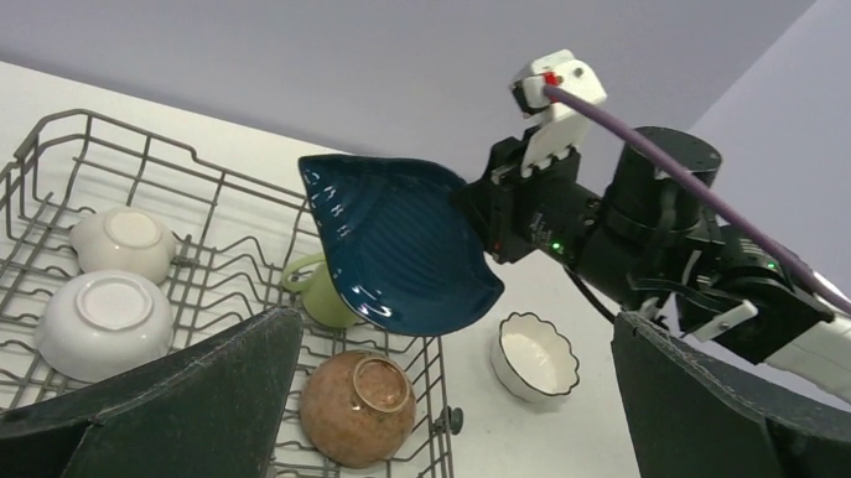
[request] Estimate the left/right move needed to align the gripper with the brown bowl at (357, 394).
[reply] left 113 millimetres
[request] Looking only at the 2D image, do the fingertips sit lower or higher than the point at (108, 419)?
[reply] higher
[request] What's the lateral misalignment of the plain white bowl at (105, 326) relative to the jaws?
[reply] left 318 millimetres
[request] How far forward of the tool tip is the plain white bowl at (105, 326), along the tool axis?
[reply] ~165 millimetres
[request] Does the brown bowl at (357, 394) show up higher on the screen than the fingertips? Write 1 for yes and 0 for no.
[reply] 0
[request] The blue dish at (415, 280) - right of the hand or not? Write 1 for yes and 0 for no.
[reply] 0
